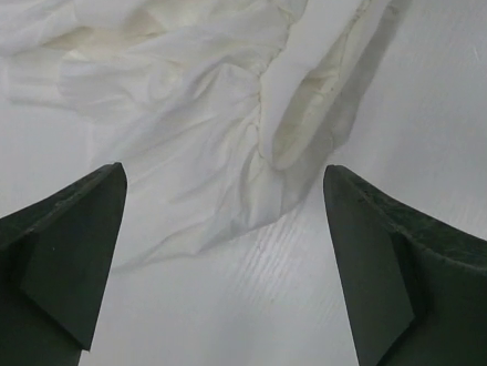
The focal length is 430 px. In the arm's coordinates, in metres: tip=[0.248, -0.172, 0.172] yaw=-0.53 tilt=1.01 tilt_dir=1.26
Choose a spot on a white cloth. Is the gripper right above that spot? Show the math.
White cloth: pixel (166, 12)
Going straight down, the gripper lands at: (309, 166)
Error right in the image ~ -0.108 m
Error up in the image ~ 0.119 m
Image right, in the arm's axes = (cos(yaw), sin(yaw)) = (cos(-0.53), sin(-0.53)) = (0.863, -0.506)
Image up, in the arm's axes = (-sin(yaw), cos(yaw)) = (0.506, 0.863)
Move = error right * image right + error up * image up = -0.108 * (0.863, -0.506) + 0.119 * (0.506, 0.863) = (-0.033, 0.157) m
Goal = tip + move = (0.248, -0.172) + (-0.033, 0.157) = (0.215, -0.015) m
Distance to move = sqrt((-0.033)**2 + 0.157**2) = 0.160 m
Lined up (within 0.02 m)? 0.160 >= 0.02, so no
